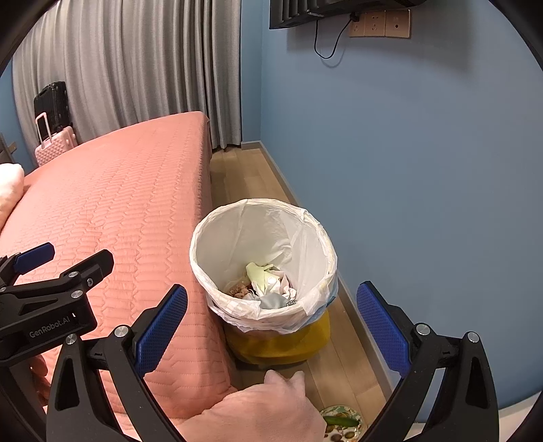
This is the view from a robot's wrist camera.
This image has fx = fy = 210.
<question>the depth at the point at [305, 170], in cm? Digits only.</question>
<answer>99.4</answer>
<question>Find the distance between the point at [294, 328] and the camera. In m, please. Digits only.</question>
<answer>0.300</answer>
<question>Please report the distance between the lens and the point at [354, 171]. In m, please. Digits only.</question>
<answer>0.625</answer>
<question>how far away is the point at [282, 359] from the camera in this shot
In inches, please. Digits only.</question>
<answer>17.9</answer>
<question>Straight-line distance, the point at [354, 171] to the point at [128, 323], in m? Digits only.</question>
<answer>0.701</answer>
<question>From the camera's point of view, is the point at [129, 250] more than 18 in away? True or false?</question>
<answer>false</answer>
